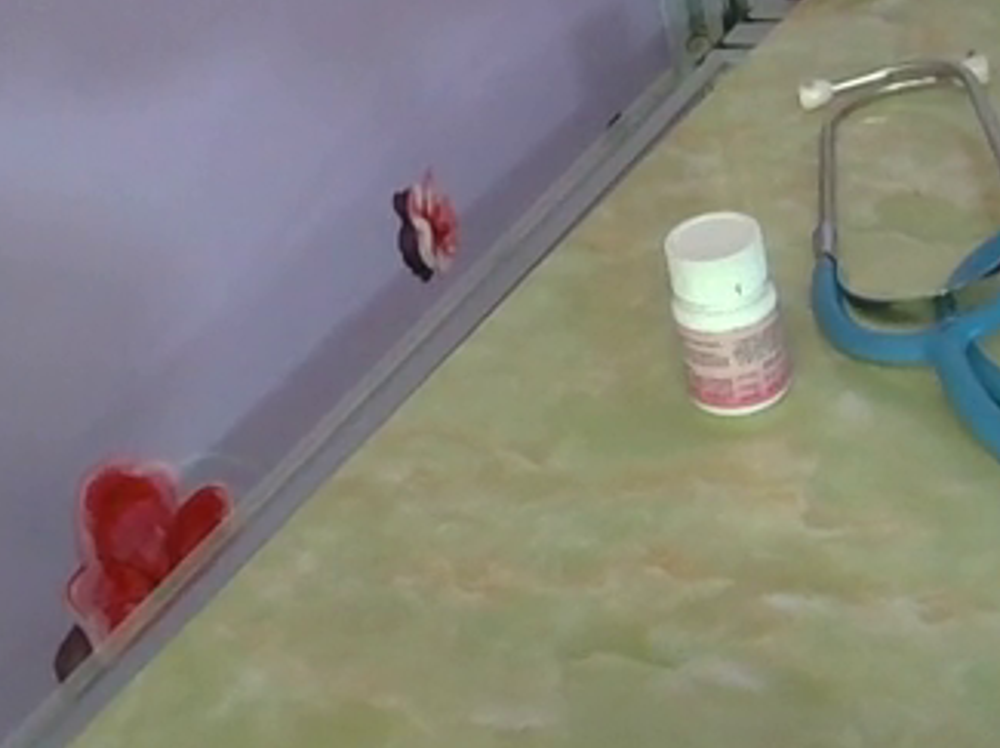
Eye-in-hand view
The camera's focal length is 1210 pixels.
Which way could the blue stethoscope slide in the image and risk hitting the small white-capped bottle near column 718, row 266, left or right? Left.
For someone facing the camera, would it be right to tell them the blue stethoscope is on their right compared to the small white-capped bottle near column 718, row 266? No.
